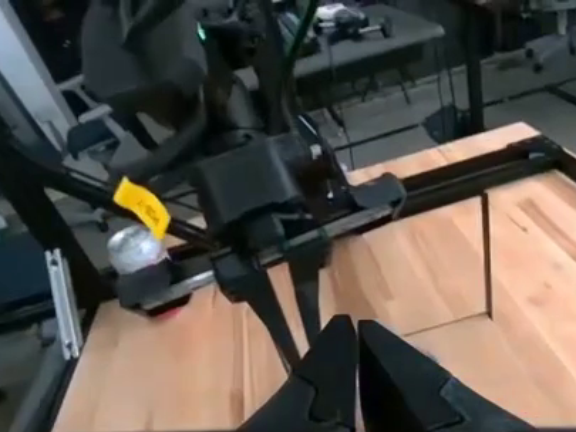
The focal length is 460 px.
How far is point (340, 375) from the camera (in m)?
0.073
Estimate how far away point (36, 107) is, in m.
2.974
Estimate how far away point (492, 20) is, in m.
3.163
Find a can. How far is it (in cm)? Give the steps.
Pixel: (137, 250)
Endpoints: (110, 257), (157, 238)
Size in the image = sqrt((157 - 110)^2 + (257 - 238)^2) = 51 px
Actual size ≈ 6.1 cm
Depth = focal length * actual size / size in the image = 460 * 6.1 / 51 = 55.0 cm
